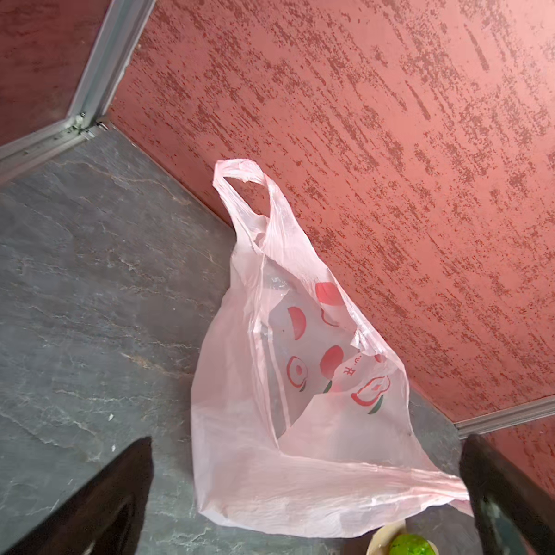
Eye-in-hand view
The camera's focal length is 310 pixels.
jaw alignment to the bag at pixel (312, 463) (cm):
right by 0.6, then down by 14.7
